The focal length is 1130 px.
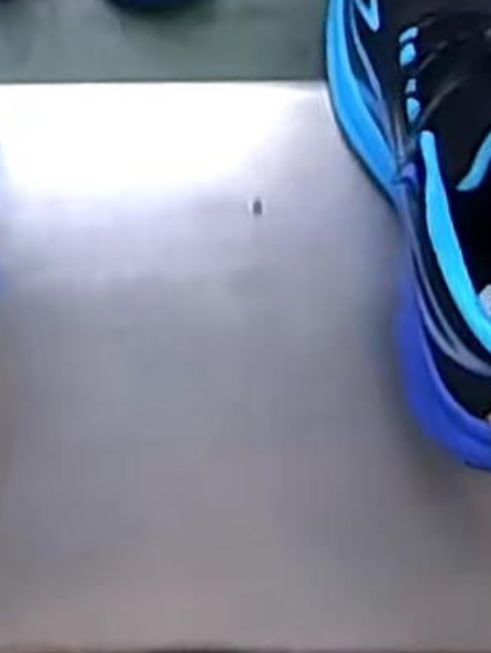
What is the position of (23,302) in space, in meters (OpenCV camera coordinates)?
(-0.097, -0.010, 0.497)

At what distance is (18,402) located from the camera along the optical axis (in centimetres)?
51.1

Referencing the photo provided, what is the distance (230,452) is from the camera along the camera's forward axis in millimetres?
519

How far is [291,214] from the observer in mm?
500

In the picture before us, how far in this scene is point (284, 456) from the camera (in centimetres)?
51.9

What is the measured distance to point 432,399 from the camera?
1.473ft

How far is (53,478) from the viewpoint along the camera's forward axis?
519 mm

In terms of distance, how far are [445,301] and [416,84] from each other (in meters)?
0.08

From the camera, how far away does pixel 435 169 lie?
0.39m

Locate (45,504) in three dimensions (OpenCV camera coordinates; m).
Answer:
(-0.090, 0.079, 0.520)

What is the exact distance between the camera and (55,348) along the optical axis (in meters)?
0.51

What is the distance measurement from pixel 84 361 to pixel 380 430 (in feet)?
0.43

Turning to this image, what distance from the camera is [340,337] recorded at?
1.659 feet

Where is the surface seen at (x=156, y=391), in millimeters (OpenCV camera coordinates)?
(-40, 28, 513)

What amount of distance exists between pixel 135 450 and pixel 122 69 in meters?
0.17

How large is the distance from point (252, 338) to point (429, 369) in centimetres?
9.2
